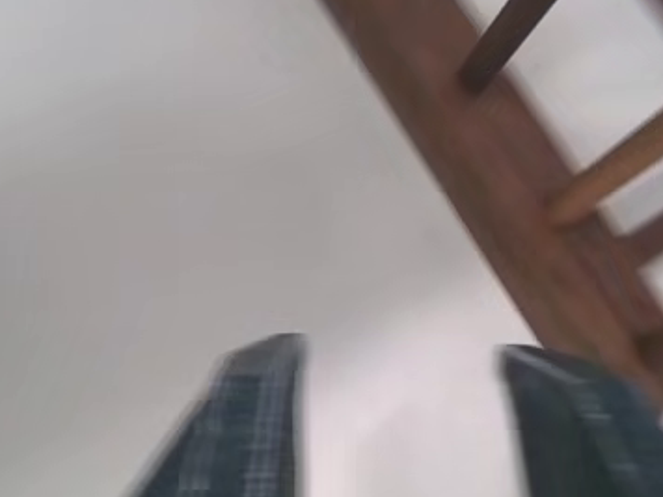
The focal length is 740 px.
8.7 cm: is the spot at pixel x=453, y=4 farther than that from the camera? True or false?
True.
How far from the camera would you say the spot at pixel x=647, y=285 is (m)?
Roughly 0.175 m from the viewpoint.
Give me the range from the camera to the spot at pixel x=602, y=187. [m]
About 0.160 m.
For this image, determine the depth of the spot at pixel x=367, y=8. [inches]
I'd estimate 7.4 in.
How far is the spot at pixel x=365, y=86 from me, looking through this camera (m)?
It's about 0.196 m away.
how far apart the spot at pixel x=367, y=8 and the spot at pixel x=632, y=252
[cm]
Estimated: 8.9 cm.
